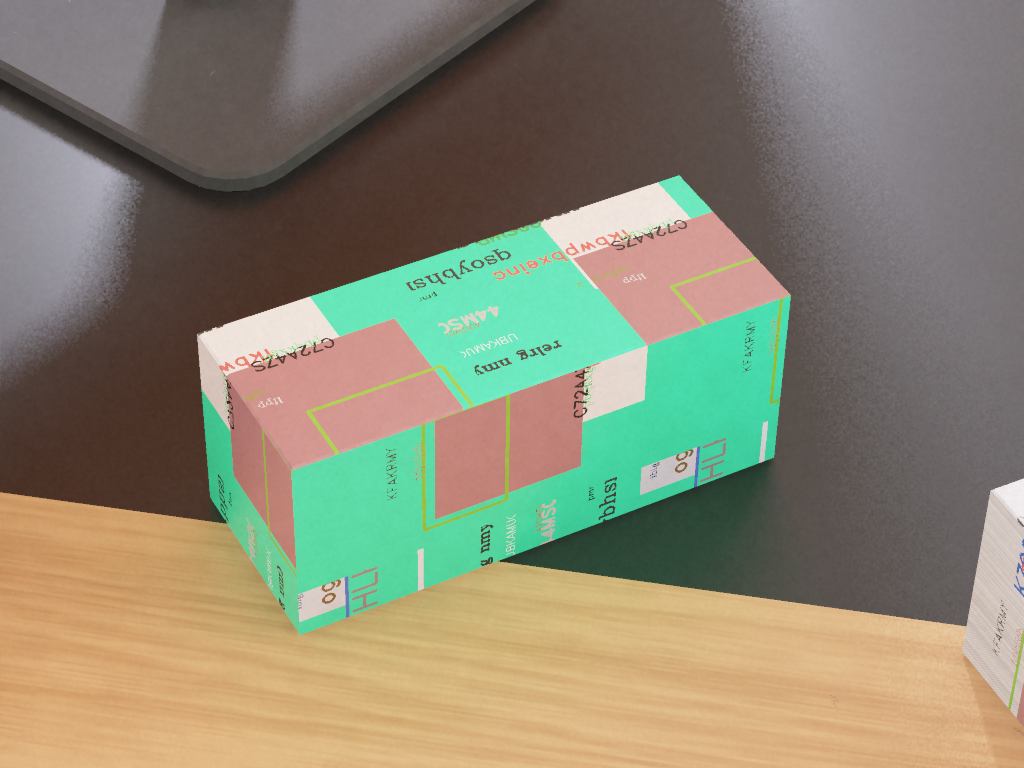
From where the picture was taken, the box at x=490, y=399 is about 0.906 metres away.
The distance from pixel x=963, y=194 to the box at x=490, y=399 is 0.285 metres.
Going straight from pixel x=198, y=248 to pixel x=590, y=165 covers 0.159 metres.
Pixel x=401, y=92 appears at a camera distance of 1.150 metres.
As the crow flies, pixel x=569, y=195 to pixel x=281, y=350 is 0.218 metres.
